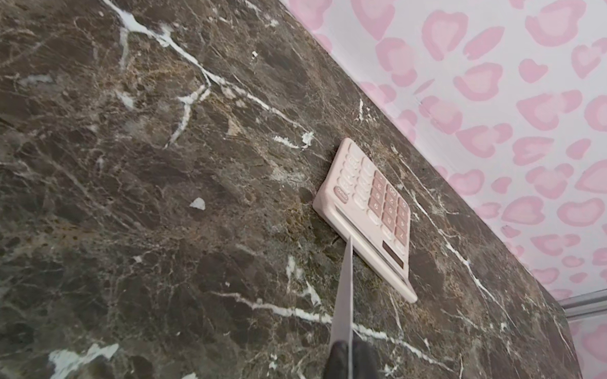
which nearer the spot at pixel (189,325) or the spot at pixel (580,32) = spot at pixel (189,325)
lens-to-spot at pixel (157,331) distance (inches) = 8.3
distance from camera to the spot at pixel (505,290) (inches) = 20.7
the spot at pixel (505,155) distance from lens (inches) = 20.5
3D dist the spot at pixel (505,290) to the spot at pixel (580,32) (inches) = 14.4
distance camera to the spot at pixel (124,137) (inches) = 9.5
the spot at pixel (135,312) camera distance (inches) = 8.2
